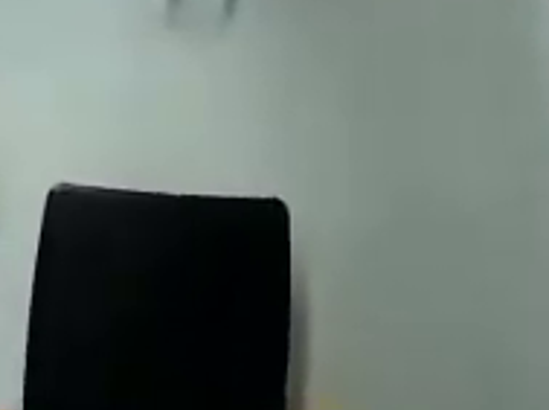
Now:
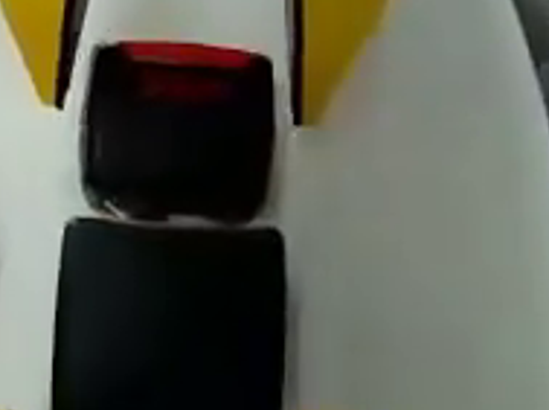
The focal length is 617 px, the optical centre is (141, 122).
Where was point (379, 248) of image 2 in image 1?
[404, 239]
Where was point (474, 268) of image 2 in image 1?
[507, 265]
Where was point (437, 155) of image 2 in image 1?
[467, 143]
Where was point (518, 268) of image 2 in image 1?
out of view
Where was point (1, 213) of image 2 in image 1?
out of view
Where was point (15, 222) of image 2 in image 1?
[12, 197]
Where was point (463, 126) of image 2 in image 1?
[495, 114]
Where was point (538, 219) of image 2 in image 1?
out of view
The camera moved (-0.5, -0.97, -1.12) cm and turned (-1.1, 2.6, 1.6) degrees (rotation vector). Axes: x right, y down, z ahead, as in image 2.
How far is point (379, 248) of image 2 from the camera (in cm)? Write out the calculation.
Match in image 1: (404, 239)
Lens distortion: too large to triangulate
Depth: about 15.7 cm
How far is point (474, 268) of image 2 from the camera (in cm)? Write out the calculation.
Match in image 1: (507, 265)
Lens distortion: too large to triangulate
Depth: about 15.4 cm
